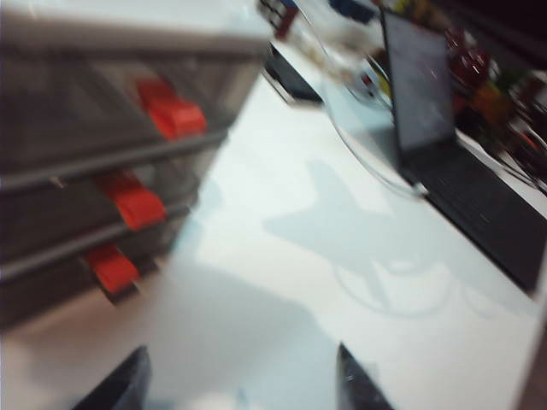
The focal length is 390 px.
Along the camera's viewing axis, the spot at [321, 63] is 0.699 m out.
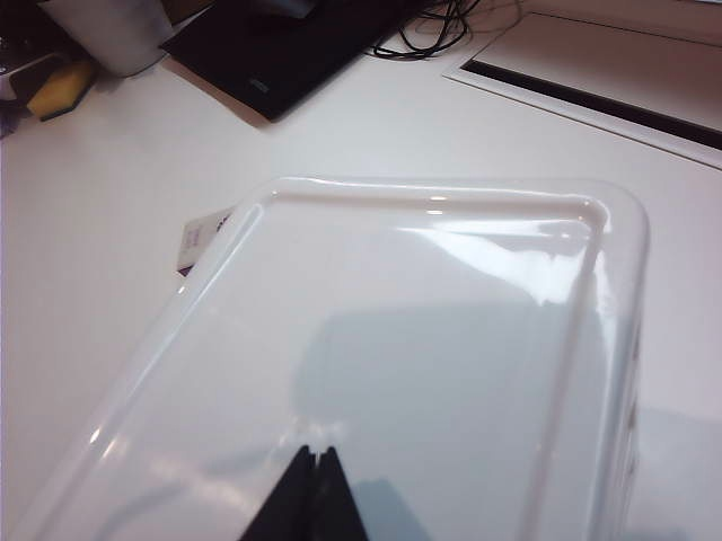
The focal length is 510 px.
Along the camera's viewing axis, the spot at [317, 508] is 0.082 m out.
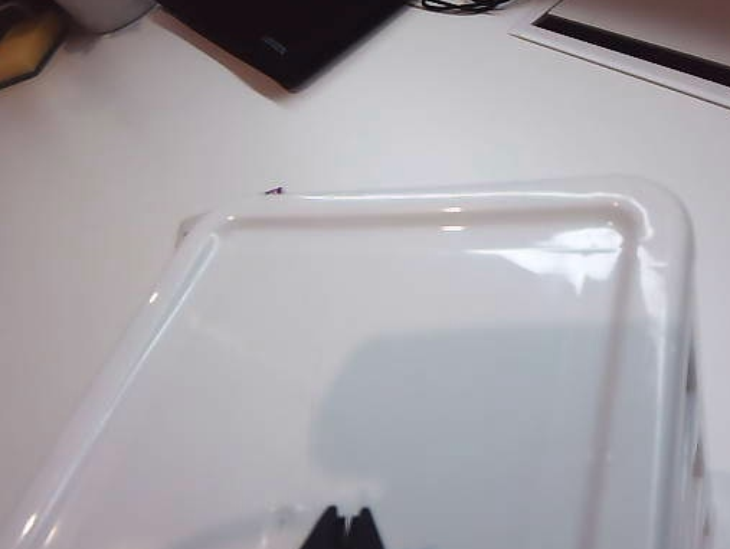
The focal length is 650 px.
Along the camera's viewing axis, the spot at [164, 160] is 0.566 m out.
